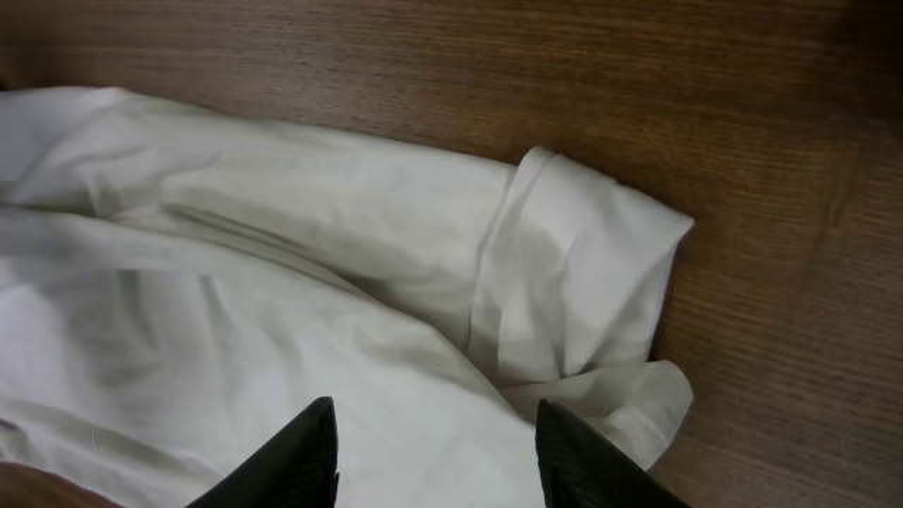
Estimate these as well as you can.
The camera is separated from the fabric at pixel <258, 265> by 0.251 m.
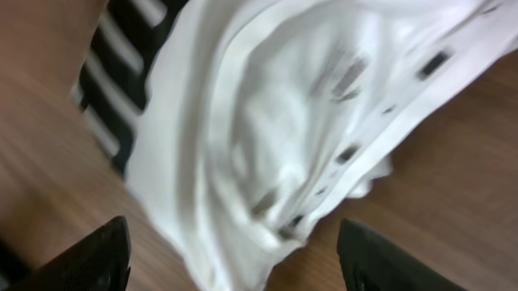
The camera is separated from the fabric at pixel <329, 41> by 0.174 m.
